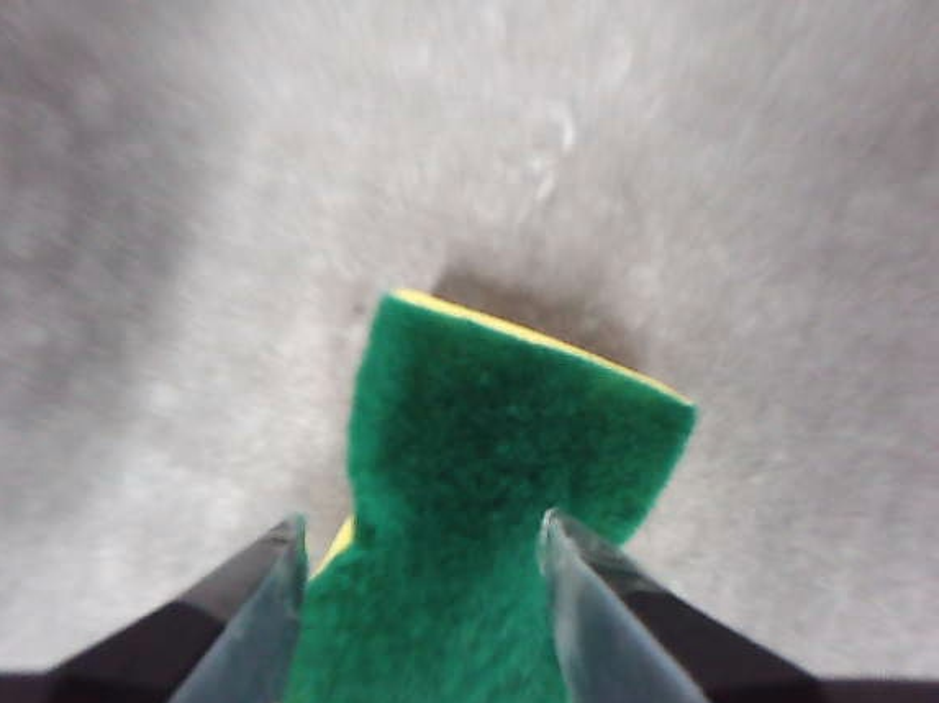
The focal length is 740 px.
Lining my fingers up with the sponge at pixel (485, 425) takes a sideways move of 0.012 m to the right.
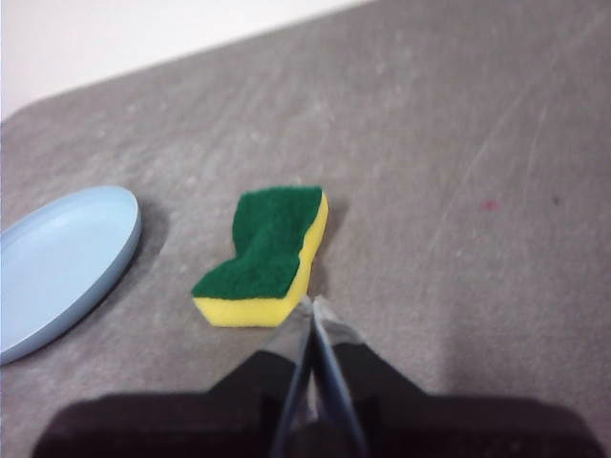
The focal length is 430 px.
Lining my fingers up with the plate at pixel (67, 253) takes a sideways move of 0.227 m to the left.
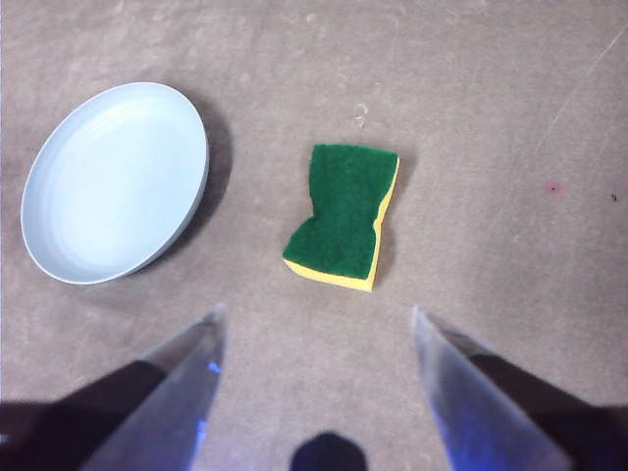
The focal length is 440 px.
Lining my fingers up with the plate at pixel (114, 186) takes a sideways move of 0.197 m to the left.
